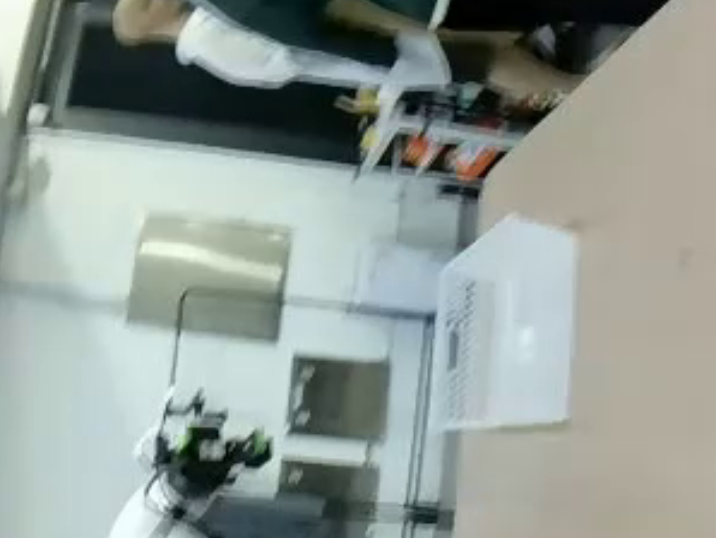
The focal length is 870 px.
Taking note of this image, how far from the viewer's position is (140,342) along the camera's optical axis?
4145mm

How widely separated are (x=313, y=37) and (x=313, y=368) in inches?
93.28

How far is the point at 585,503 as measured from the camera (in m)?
0.767

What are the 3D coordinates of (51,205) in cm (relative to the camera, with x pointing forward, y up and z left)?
(420.0, 33.8, 152.9)

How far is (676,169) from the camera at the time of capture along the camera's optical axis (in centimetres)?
68.1

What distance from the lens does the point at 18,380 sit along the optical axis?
402.0 cm

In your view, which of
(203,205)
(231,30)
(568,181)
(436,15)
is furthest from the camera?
(203,205)

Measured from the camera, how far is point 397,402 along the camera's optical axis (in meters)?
4.289

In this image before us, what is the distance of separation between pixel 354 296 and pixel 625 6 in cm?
233.1

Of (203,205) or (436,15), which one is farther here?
(203,205)

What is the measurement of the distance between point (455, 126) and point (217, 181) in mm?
1546

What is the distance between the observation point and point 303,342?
4269mm

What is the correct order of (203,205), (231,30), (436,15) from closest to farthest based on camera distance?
(436,15) < (231,30) < (203,205)

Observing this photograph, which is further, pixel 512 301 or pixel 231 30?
pixel 231 30

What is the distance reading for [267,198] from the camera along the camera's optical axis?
14.381ft

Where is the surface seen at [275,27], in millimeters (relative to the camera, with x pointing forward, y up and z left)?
(2075, 591, 199)

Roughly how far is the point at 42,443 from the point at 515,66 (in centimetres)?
284.4

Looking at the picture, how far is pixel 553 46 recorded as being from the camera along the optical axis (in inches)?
125.44

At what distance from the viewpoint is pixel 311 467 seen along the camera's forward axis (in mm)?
4180

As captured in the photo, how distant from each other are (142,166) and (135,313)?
0.747 m

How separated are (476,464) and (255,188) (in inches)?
133.94

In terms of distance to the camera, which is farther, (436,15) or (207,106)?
(207,106)

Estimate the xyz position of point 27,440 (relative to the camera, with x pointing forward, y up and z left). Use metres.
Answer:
(3.976, -0.813, 1.605)
